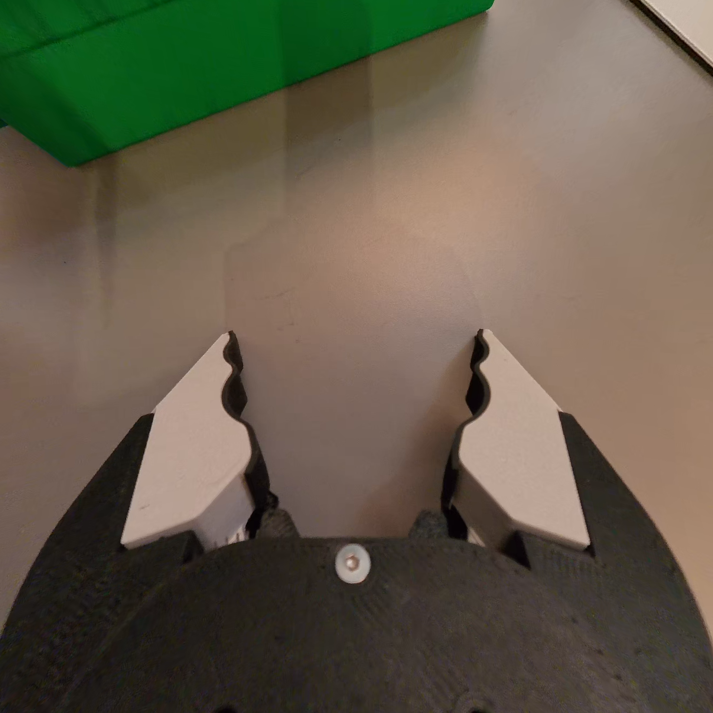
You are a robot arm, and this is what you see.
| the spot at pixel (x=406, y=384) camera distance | 14.5 cm |
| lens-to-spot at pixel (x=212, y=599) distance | 4.5 cm |
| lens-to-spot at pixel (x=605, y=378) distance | 14.3 cm |
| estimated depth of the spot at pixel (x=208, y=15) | 13.0 cm |
